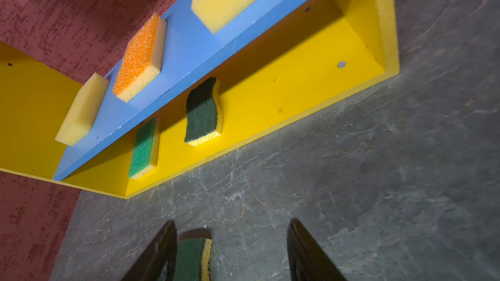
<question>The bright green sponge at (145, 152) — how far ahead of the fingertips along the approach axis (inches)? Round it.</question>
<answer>11</answer>
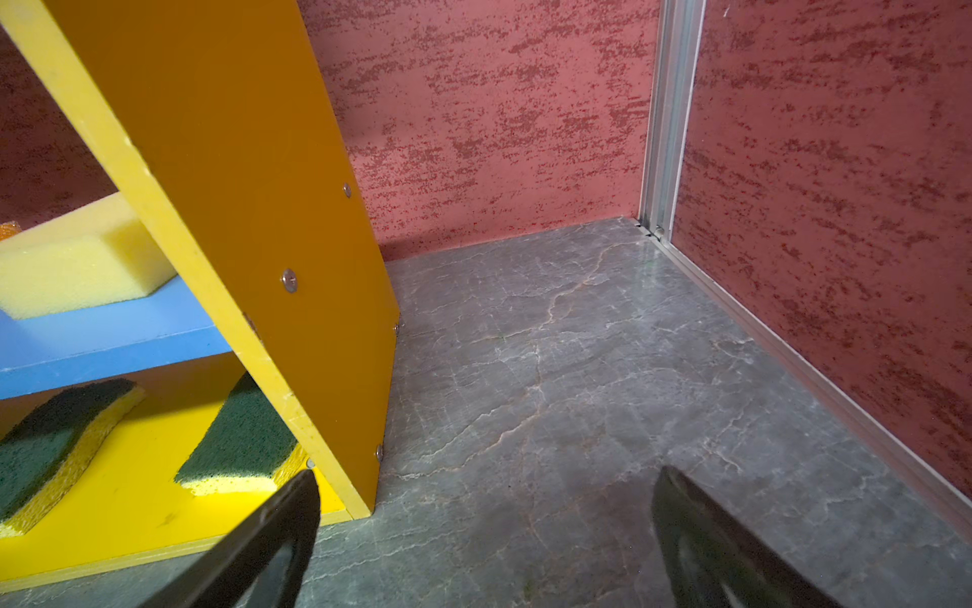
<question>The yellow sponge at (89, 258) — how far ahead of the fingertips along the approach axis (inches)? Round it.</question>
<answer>3</answer>
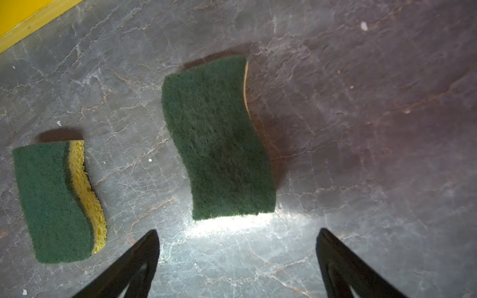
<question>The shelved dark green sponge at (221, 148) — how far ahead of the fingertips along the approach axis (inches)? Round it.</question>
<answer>2</answer>
